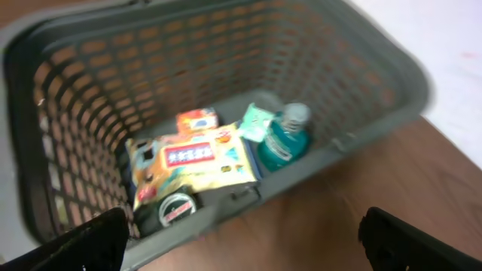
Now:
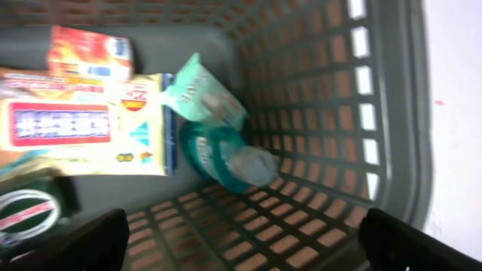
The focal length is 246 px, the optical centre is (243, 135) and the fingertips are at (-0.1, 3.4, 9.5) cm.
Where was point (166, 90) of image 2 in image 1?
[240, 127]
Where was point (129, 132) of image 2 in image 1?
[225, 153]
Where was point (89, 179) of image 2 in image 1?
[208, 192]
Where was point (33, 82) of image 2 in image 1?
[172, 137]
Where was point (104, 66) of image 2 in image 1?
[202, 119]
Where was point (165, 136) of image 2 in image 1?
[247, 154]
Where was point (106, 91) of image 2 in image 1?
[206, 135]
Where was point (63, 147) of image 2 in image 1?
[191, 164]
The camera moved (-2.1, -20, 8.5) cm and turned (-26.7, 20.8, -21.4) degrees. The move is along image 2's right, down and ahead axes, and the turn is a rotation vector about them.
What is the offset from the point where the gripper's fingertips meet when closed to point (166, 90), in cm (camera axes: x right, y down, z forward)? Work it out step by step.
In image 1: (240, 127)
Lens distortion: small
With the camera's turn undone = (240, 127) rotated by (26.7, -20.8, 21.4) degrees = (168, -23)
Disparity in y = -23 - 90 = -113 px
Pixels from centre = -23 - 135 = -158 px
Depth = (focal length * move down - pixels from centre * move ahead) / disparity = (246 * (-20) - (-158) * 8.5) / (-113) = (-4920 - (-1343)) / (-113) = -3577 / (-113) = 31.7 cm
Right of the camera = (x - centre x) * depth / focal length = (166 - 243) * 31.7 / 246 = -9.9 cm
Down from the camera = (y - centre y) * depth / focal length = (90 - 135) * 31.7 / 246 = -5.8 cm
From the fingertips = (right, down, depth) - fingertips = (-9.9, -5.8, 31.7) - (-0.1, 3.4, 9.5) = (-9.8, -9.2, 22.2) cm
Between the fingers? no
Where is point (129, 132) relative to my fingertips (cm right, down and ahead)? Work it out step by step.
In image 1: (225, 153)
Lens distortion: small
With the camera's turn undone = (225, 153) rotated by (26.7, -20.8, 21.4) degrees = (140, 1)
Disparity in y = 1 - 132 = -131 px
Pixels from centre = 1 - 135 = -134 px
Depth = (focal length * move down - pixels from centre * move ahead) / disparity = (246 * (-20) - (-134) * 8.5) / (-131) = (-4920 - (-1139)) / (-131) = -3781 / (-131) = 28.9 cm
Right of the camera = (x - centre x) * depth / focal length = (129 - 243) * 28.9 / 246 = -13.4 cm
Down from the camera = (y - centre y) * depth / focal length = (132 - 135) * 28.9 / 246 = -0.4 cm
From the fingertips = (right, down, depth) - fingertips = (-13.4, -0.4, 28.9) - (-0.1, 3.4, 9.5) = (-13.3, -3.8, 19.4) cm
Between the fingers? no
